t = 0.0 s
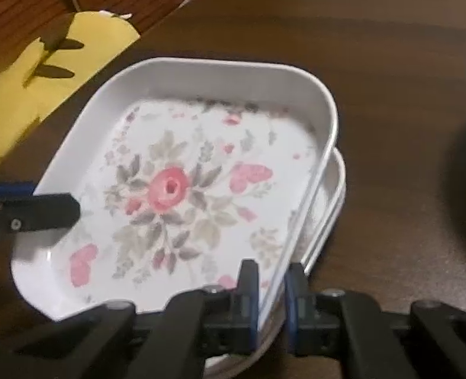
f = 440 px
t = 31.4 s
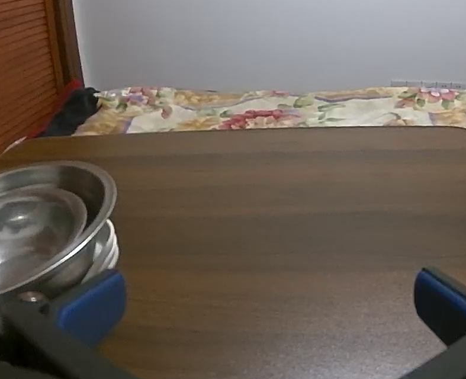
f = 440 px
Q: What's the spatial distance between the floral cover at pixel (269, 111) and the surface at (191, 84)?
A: 1087 millimeters.
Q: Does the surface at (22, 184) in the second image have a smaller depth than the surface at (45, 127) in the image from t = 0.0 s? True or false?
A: True.
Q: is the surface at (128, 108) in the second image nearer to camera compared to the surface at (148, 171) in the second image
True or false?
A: False.
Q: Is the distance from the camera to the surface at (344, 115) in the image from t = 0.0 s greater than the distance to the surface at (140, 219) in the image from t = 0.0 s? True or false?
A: True.
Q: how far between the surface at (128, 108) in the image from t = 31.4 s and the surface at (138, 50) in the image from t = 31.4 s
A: 1036 millimeters.
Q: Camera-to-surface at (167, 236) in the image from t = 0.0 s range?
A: 190 millimeters.
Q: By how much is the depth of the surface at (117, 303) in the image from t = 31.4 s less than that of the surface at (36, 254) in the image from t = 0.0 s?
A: 84 millimeters.
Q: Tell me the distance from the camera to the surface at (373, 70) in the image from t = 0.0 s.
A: 315 millimeters.
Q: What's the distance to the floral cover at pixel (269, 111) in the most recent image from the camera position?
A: 1479 millimeters.
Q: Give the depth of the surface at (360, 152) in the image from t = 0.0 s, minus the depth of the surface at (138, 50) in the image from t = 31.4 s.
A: -2152 millimeters.
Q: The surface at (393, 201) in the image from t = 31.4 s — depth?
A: 392 millimeters.
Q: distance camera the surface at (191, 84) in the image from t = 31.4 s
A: 2448 millimeters.
